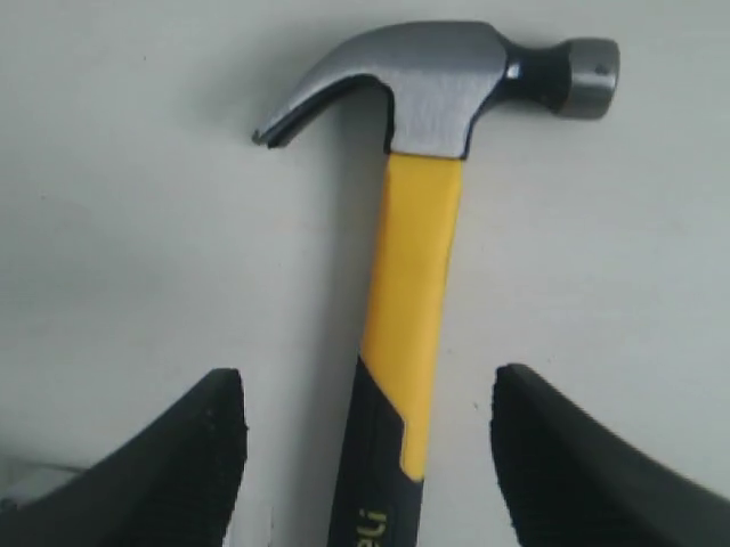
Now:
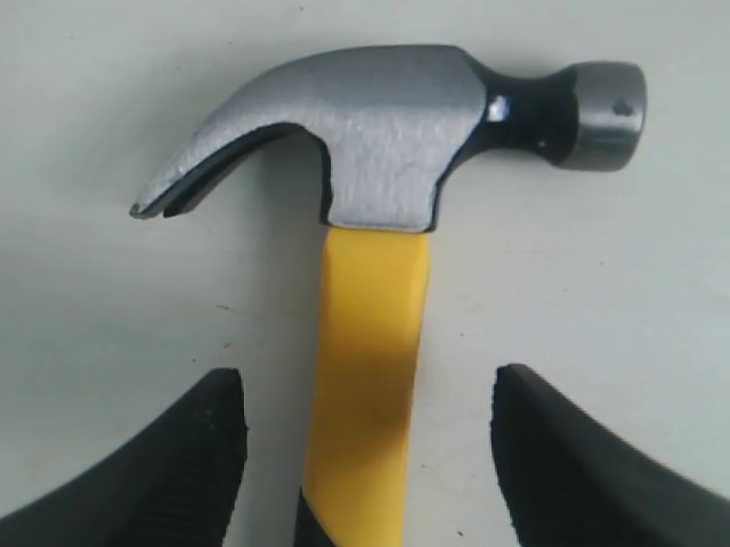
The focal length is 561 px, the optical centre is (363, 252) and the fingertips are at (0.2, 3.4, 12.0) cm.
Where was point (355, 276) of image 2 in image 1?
[407, 190]
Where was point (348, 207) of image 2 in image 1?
[405, 139]
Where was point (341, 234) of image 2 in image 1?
[399, 158]
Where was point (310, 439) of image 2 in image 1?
[367, 310]
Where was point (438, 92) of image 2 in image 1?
[472, 55]
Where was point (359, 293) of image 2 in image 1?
[411, 200]
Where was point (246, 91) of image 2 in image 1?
[340, 50]
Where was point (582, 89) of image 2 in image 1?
[573, 56]
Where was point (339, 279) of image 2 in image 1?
[395, 192]
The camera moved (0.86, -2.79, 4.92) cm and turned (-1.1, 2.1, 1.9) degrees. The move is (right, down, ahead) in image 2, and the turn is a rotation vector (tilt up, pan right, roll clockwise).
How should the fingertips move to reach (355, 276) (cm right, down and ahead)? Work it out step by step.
Same point in image 1: (407, 190)
Lens distortion: small
With the camera's turn undone = (407, 190) rotated by (1.1, -2.1, -1.9) degrees = (384, 178)
Shift in y = 178 - 276 = -98 px
Pixels from centre = 178 - 252 = -74 px
Depth = (focal length * move down - pixels from centre * move ahead) / shift = (561 * (-2.79) - (-74) * 4.92) / (-98) = (-1565.19 - (-364.08)) / (-98) = -1201.11 / (-98) = 12.3 cm
Right of the camera = (x - centre x) * depth / focal length = (355 - 363) * 12.3 / 561 = -0.2 cm
Down from the camera = (y - centre y) * depth / focal length = (276 - 252) * 12.3 / 561 = 0.5 cm
Offset = (right, down, depth) - fingertips = (-0.2, 0.5, 12.3) - (0.2, 3.4, 12.0) = (-0.4, -2.9, 0.3) cm
Between the fingers? no
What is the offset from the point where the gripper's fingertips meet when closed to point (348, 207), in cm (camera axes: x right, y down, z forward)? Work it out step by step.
Same point in image 1: (405, 139)
Lens distortion: small
With the camera's turn undone = (405, 139) rotated by (1.1, -2.1, -1.9) degrees = (381, 127)
Shift in y = 127 - 207 = -80 px
Pixels from centre = 127 - 252 = -125 px
Depth = (focal length * move down - pixels from centre * move ahead) / shift = (561 * (-2.79) - (-125) * 4.92) / (-80) = (-1565.19 - (-615)) / (-80) = -950.19 / (-80) = 11.9 cm
Right of the camera = (x - centre x) * depth / focal length = (348 - 363) * 11.9 / 561 = -0.3 cm
Down from the camera = (y - centre y) * depth / focal length = (207 - 252) * 11.9 / 561 = -1.0 cm
Offset = (right, down, depth) - fingertips = (-0.3, -1.0, 11.9) - (0.2, 3.4, 12.0) = (-0.5, -4.4, -0.1) cm
Between the fingers? no
